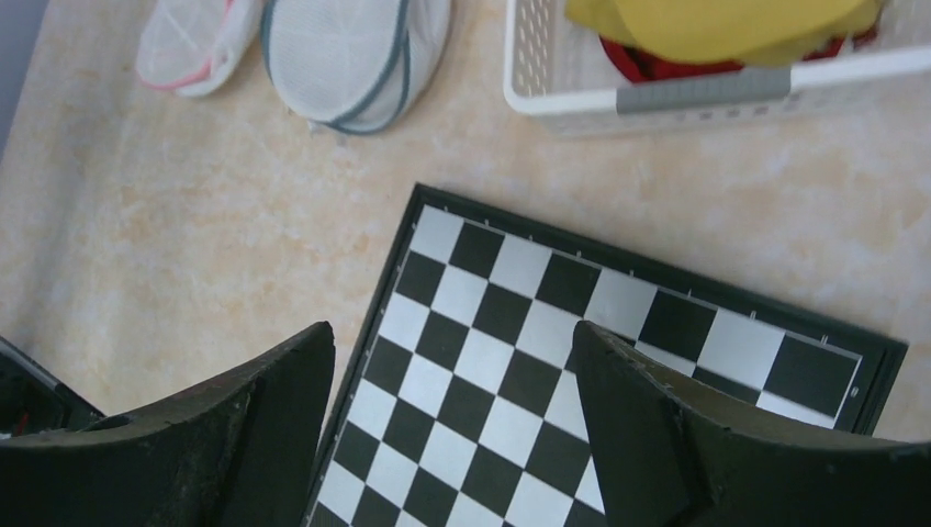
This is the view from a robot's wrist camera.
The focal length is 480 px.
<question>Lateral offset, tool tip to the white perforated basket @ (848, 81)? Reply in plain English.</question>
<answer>It comes to 183 mm to the right.</answer>
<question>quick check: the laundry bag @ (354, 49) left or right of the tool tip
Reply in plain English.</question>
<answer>That's left.</answer>
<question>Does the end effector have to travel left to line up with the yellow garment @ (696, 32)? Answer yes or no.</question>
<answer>No.</answer>
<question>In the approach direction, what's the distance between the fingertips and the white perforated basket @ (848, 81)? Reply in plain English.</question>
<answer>Around 126 mm forward.</answer>
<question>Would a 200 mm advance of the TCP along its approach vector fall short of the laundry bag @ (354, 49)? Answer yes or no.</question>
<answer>Yes.</answer>
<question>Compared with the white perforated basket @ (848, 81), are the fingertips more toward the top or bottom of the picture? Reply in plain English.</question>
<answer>The fingertips are closer to the bottom edge than the white perforated basket @ (848, 81).</answer>
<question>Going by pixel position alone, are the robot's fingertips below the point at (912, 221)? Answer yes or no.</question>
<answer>Yes.</answer>
